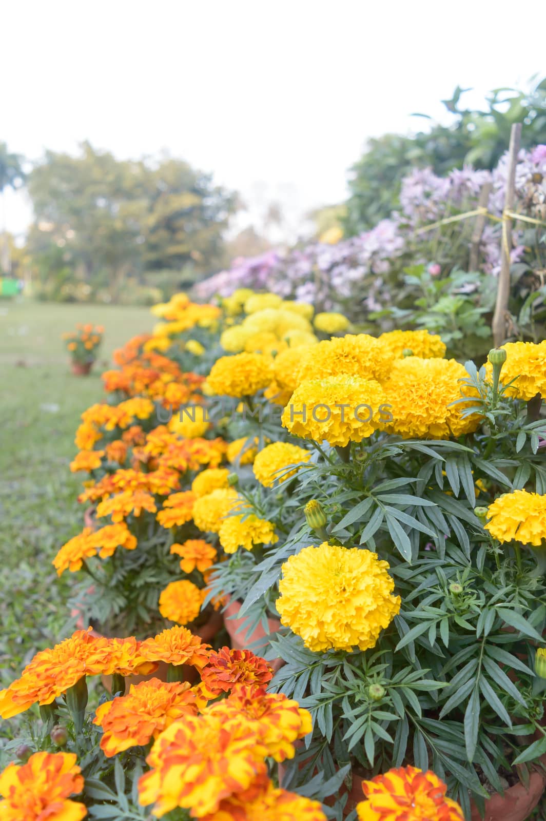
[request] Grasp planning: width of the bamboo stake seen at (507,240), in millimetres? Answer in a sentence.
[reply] The physical width of the bamboo stake seen at (507,240) comes out to 16mm.
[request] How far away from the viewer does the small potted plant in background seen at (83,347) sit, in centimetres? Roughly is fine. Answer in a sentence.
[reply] Seen from the camera, the small potted plant in background seen at (83,347) lies at a depth of 465cm.
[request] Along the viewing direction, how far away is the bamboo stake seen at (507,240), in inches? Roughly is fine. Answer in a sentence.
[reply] Along the camera's viewing axis, the bamboo stake seen at (507,240) is 51in out.
